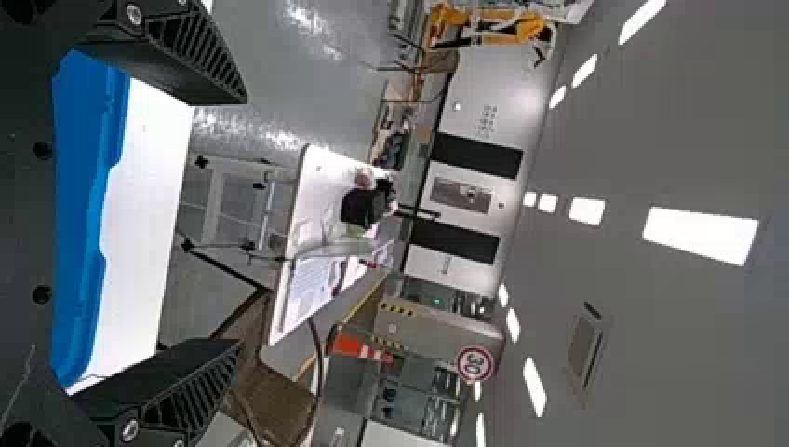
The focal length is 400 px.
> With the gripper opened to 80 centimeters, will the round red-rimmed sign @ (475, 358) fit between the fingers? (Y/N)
Y
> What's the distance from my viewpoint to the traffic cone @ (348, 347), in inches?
192.4
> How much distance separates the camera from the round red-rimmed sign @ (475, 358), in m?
5.029
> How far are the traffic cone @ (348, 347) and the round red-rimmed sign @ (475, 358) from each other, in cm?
158.2
